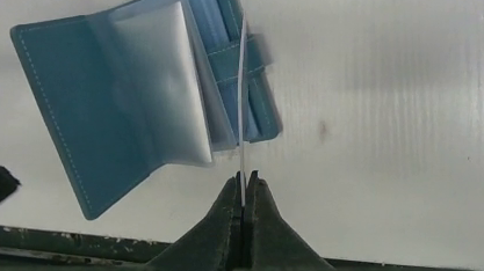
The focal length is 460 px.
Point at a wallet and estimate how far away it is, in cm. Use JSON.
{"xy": [132, 80], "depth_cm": 28.0}
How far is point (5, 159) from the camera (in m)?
0.350
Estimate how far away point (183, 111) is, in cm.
27.6
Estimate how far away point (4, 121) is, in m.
0.338
